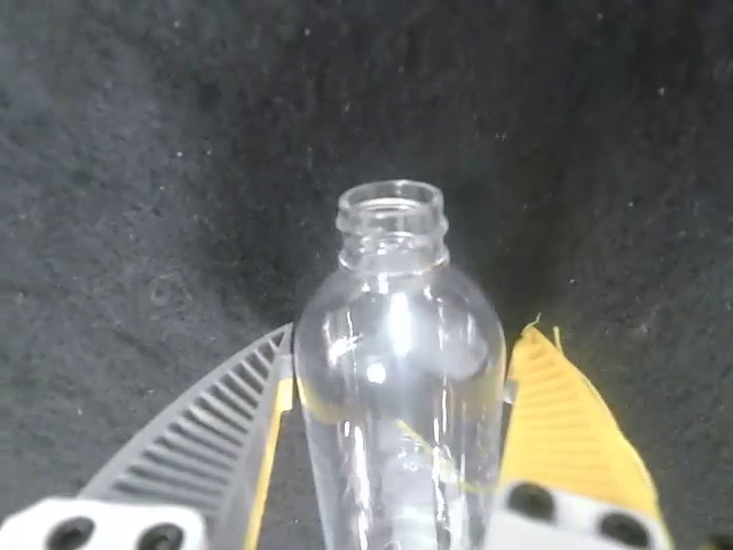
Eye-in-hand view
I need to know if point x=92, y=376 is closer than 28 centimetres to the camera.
Yep.
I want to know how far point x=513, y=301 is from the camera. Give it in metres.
0.125 metres.
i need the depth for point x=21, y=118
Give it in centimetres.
10.1 centimetres.
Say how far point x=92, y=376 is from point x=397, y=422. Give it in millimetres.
77 millimetres.
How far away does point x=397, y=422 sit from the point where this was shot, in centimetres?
10.5 centimetres.
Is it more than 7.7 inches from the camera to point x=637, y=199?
Nope.
